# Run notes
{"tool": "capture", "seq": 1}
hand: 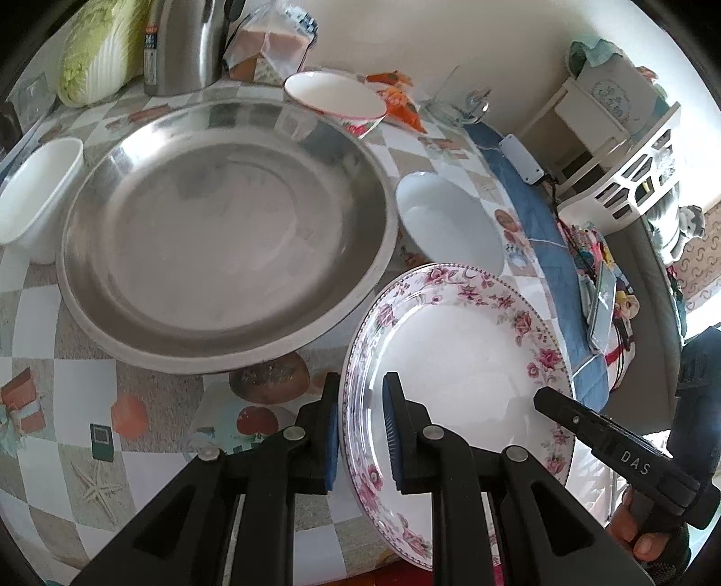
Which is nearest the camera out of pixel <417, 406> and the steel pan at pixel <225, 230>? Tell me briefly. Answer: Pixel <417, 406> is closer to the camera.
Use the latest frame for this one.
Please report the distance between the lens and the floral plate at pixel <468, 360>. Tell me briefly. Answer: 16 centimeters or so.
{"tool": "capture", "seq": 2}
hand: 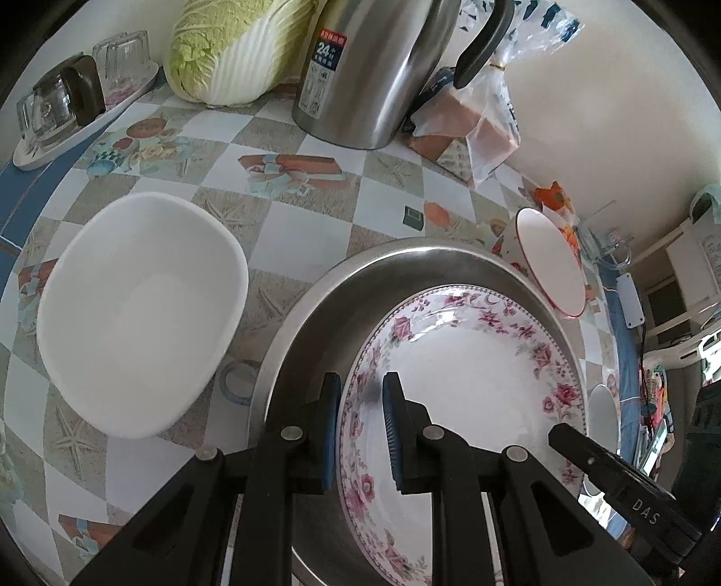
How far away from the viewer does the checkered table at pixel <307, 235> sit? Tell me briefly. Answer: Maybe 20 centimeters.
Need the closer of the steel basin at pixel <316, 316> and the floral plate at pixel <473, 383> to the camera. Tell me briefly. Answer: The closer one is the steel basin.
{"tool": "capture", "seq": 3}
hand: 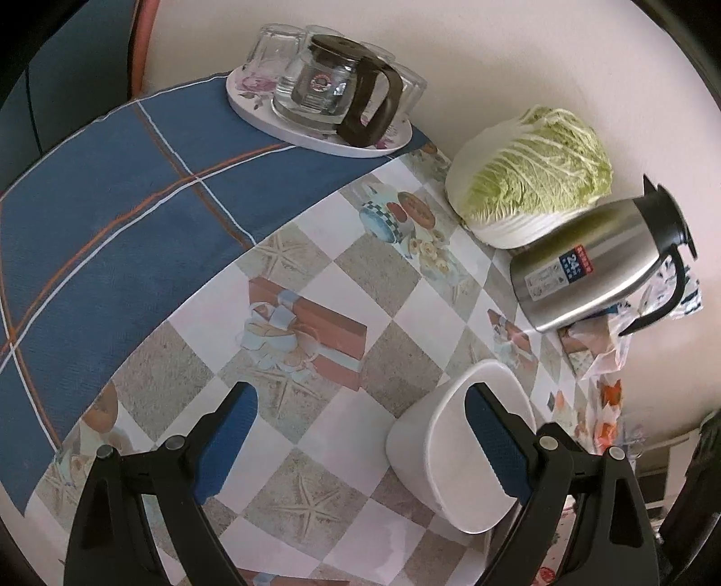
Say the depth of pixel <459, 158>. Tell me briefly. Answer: It's roughly 27 centimeters from the lens.
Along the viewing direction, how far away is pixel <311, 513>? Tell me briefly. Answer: 14 centimeters, roughly.
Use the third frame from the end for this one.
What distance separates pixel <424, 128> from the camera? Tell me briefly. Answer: Maybe 34 centimeters.
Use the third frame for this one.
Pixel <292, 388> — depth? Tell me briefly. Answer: Depth: 17 centimeters.
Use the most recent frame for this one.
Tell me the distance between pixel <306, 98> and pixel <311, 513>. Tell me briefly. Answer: Around 37 centimeters.
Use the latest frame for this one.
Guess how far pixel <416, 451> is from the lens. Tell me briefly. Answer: I'd say 13 centimeters.
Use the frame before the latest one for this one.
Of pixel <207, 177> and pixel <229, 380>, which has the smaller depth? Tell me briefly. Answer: That would be pixel <229, 380>.
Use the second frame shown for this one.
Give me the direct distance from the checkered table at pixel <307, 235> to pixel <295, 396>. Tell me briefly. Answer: I get 13 centimeters.
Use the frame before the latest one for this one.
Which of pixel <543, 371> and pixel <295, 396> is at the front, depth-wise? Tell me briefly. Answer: Pixel <295, 396> is nearer.
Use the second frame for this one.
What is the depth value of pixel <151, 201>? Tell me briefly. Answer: About 10 centimeters.
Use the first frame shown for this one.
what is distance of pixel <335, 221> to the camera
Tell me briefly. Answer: Its depth is about 20 centimeters.
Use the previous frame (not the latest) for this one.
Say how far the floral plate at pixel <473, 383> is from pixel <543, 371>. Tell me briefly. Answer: roughly 6 centimeters
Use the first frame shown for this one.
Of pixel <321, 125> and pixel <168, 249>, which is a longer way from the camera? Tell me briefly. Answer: Pixel <321, 125> is further away.
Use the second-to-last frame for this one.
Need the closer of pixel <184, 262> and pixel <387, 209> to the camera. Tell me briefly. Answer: Pixel <184, 262>, by the look of it.
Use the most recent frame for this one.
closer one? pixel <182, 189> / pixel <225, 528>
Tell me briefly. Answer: Pixel <225, 528> sits closer.
